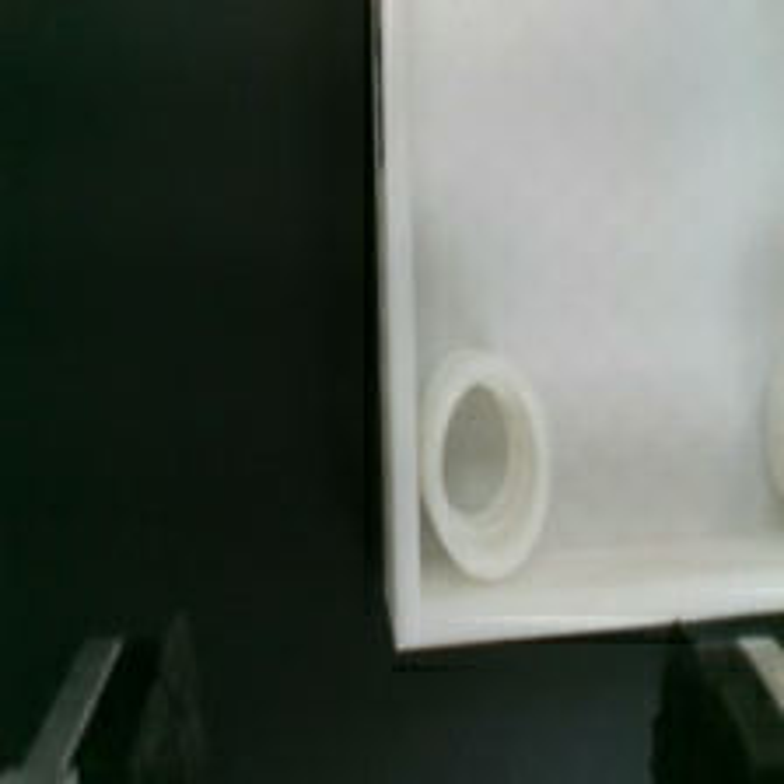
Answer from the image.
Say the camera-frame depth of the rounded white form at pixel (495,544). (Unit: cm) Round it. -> 15 centimetres.
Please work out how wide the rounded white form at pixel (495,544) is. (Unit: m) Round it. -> 0.03 metres.
